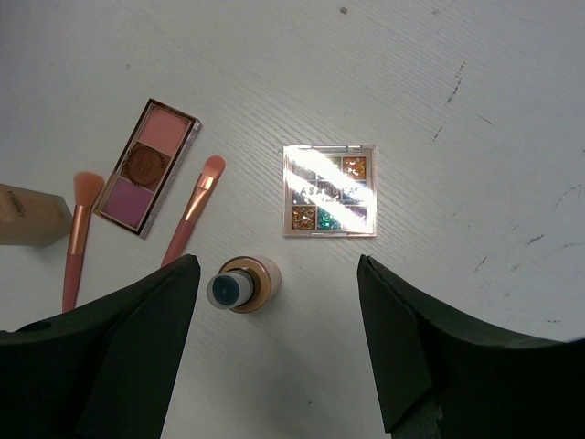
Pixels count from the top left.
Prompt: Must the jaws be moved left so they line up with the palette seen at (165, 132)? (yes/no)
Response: yes

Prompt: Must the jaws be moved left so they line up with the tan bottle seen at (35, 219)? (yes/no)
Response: yes

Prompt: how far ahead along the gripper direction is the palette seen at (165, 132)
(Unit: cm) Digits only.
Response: 16.0

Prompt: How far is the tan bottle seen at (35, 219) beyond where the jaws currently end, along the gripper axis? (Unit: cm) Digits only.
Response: 8.2

